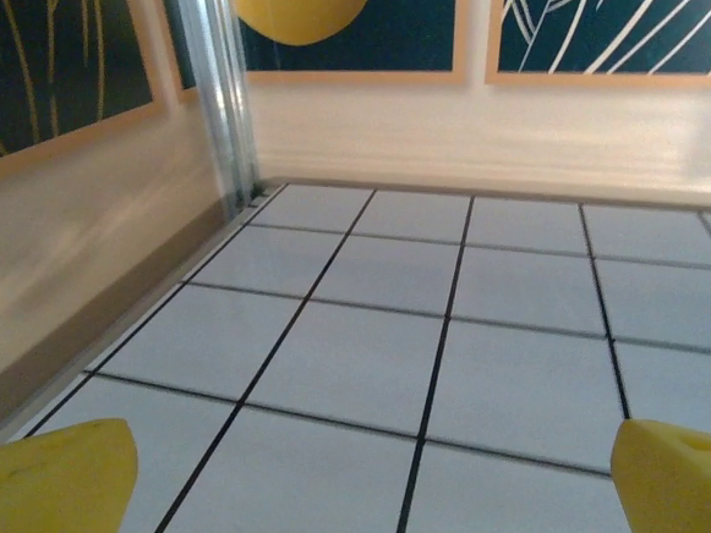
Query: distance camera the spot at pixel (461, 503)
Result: The distance between the lens and the spot at pixel (461, 503) is 8.2 in.
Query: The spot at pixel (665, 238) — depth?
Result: The distance between the camera and the spot at pixel (665, 238) comes out to 15.3 in.
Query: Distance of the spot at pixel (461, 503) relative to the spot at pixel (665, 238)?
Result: distance from the spot at pixel (665, 238) to the spot at pixel (461, 503) is roughly 11.9 in
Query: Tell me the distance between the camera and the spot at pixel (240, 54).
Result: From where the picture was taken, the spot at pixel (240, 54) is about 19.6 in away.
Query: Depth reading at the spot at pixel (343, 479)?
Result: As far as I can tell, the spot at pixel (343, 479) is 8.7 in from the camera.
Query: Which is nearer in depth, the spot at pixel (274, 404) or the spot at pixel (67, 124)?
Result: In the depth comparison of the spot at pixel (274, 404) and the spot at pixel (67, 124), the closer one is the spot at pixel (274, 404).
